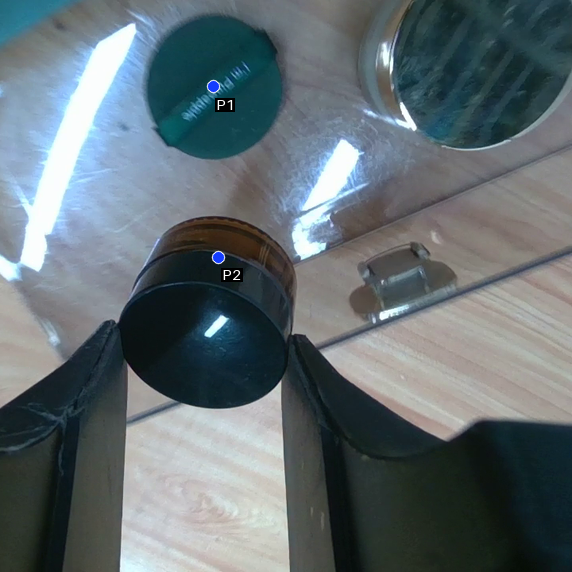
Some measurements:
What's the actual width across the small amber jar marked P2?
4.1 cm
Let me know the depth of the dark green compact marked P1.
19.0 cm
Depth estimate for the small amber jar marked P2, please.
13.0 cm
